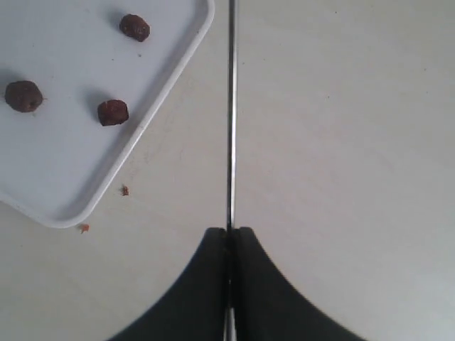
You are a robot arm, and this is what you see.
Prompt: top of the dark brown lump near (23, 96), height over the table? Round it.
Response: 1 in

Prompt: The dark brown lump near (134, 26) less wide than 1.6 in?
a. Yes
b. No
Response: a. Yes

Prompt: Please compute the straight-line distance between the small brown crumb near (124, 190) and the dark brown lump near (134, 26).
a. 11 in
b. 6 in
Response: b. 6 in

